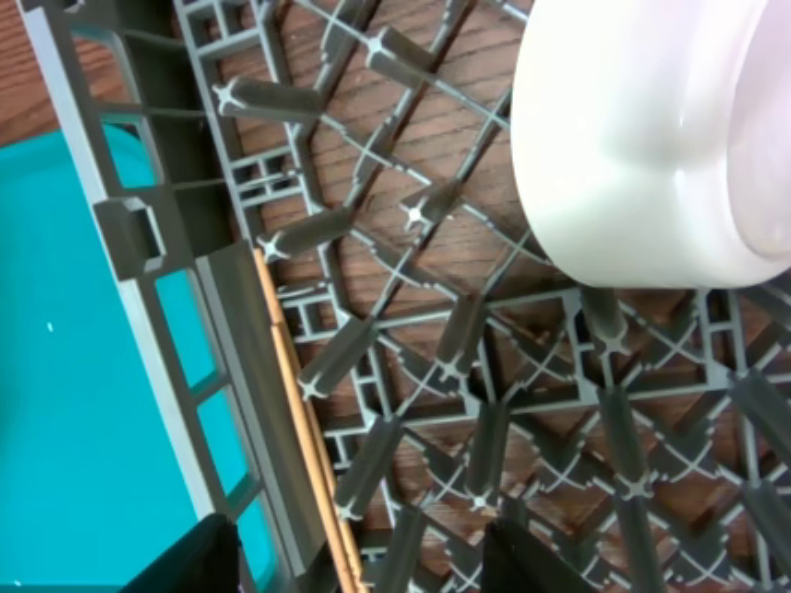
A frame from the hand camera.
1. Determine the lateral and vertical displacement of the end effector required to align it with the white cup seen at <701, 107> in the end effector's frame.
Right 7.5 centimeters / up 6.1 centimeters.
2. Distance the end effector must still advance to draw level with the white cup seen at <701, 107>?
6.8 centimeters.
